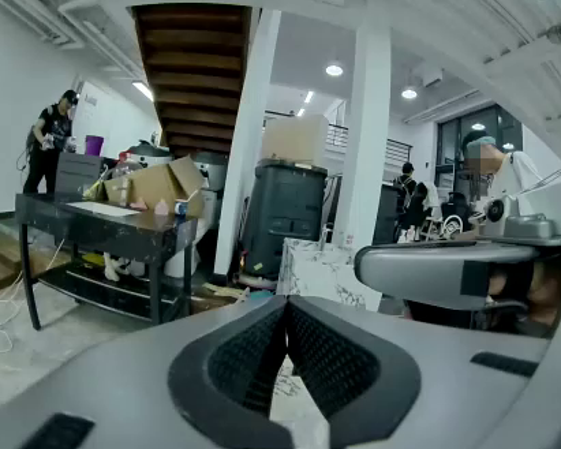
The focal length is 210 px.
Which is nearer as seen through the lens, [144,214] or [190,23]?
[144,214]

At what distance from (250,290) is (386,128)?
61.41 inches

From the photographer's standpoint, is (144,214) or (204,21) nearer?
(144,214)

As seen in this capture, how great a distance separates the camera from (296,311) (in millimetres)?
105

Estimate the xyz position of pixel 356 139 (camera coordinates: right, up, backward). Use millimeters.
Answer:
(538, 582, -1303)

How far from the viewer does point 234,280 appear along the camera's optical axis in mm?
1621

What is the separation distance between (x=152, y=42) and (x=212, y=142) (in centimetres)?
178.6

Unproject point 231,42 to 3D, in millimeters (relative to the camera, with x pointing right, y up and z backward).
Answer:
(-538, 1895, -1637)

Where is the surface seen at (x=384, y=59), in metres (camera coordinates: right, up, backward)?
(0.809, 1.243, -1.165)

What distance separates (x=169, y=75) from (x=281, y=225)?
7.967 ft

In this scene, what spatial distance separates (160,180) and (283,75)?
3.162 metres

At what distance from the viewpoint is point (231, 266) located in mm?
1656

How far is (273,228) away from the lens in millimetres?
1557

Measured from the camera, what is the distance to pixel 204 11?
132.1 cm

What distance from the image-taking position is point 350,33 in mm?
1893

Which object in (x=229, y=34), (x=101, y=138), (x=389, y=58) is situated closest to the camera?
(x=389, y=58)

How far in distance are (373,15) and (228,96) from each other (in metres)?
1.982

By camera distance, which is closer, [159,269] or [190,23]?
[159,269]

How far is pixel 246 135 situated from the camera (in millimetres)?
1402

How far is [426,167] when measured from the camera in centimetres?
403.3

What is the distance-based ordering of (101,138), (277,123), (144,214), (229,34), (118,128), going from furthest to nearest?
(118,128) > (277,123) > (229,34) > (101,138) > (144,214)

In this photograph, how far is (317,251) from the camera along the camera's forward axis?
4.210 feet

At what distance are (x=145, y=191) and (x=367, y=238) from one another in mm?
1514
